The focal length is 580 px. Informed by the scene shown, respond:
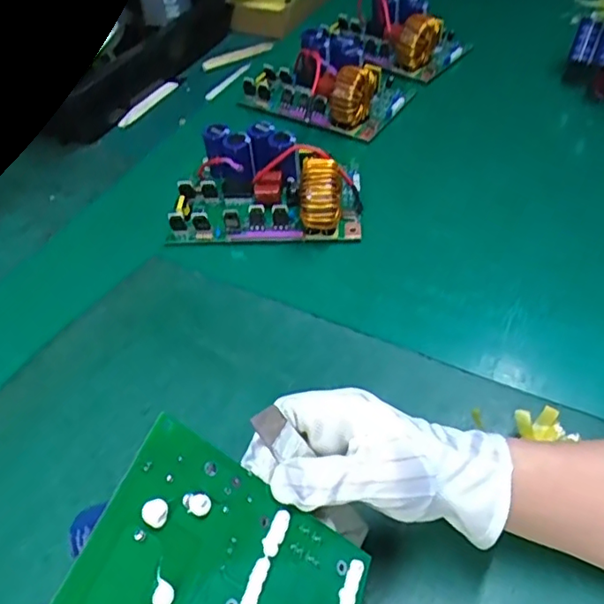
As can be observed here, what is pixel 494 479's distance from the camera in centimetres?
31.5

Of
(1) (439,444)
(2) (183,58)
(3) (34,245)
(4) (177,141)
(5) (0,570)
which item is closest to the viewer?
(1) (439,444)

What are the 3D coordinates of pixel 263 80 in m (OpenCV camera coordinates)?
(-0.047, -0.273, 0.719)

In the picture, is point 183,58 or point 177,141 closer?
point 177,141

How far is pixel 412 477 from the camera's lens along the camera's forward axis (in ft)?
0.966

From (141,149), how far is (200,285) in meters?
0.244

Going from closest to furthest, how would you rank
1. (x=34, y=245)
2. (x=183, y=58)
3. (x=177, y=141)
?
(x=34, y=245)
(x=177, y=141)
(x=183, y=58)

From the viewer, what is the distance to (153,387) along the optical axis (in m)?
0.466

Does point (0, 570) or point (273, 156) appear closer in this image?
point (0, 570)

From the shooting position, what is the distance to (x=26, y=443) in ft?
1.439

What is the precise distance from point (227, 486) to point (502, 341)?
0.301 meters

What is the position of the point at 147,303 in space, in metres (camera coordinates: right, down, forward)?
(-0.138, 0.001, 0.520)

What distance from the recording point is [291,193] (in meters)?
0.593

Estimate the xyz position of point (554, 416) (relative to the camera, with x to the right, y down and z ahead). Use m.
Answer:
(0.182, 0.083, 0.421)

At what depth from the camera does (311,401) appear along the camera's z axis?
31.1cm

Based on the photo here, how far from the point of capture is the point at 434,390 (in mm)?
450

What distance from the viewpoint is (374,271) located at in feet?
1.789

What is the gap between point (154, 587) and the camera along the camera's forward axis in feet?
0.763

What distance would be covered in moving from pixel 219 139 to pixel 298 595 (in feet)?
1.494

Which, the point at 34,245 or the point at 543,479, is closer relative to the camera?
the point at 543,479

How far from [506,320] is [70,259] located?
420 millimetres

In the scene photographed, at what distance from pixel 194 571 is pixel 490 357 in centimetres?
30.8

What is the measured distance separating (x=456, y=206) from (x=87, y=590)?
80.2 cm
